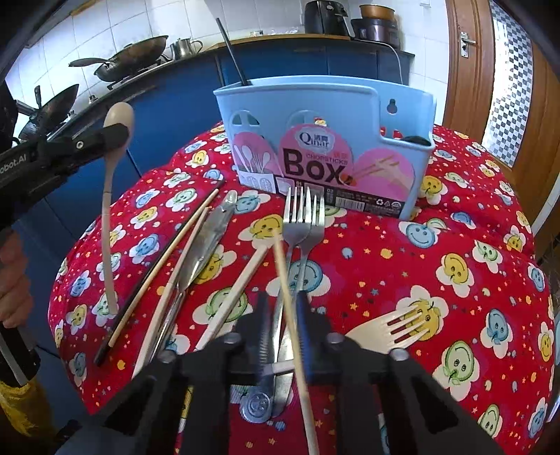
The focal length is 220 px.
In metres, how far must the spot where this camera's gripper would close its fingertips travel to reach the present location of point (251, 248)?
0.057

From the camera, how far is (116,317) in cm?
13.7

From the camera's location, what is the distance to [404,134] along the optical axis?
0.531ft

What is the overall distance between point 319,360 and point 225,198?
178mm

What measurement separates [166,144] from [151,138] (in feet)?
0.203

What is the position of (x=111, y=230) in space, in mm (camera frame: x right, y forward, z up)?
(-223, 219, 17)

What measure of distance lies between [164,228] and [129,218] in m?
0.080

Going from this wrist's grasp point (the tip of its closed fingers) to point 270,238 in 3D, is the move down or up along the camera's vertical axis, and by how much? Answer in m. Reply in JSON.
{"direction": "up", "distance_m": 0.040}

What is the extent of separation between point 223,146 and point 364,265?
0.914 ft

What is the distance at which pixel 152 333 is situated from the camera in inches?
4.99

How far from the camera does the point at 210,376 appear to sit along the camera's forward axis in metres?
0.057

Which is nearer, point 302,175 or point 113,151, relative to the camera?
point 113,151

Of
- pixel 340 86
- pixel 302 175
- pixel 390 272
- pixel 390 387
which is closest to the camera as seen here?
pixel 390 387

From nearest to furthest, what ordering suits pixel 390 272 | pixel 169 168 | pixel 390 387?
pixel 390 387 → pixel 390 272 → pixel 169 168

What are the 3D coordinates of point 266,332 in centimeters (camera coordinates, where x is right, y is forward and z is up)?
(-0.6, 8.5, -3.8)

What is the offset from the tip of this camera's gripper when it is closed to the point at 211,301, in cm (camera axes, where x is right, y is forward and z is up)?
(-5.0, 1.4, -0.5)

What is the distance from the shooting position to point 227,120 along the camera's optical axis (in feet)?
0.576

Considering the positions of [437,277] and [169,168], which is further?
[169,168]

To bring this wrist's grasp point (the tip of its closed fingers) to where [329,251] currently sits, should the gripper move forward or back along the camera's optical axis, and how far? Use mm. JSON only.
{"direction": "forward", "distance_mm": 27}

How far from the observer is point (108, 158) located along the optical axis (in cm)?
11.0

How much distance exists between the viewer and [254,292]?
145 mm

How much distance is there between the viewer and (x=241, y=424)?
88 millimetres

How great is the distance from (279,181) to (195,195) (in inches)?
4.02

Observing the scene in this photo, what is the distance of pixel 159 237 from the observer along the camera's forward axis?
0.641 feet

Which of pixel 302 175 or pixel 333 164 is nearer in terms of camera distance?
pixel 333 164

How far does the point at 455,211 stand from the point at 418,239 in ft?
0.308

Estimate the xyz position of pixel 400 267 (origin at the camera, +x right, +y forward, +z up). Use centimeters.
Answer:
(8.7, 13.7, -1.8)
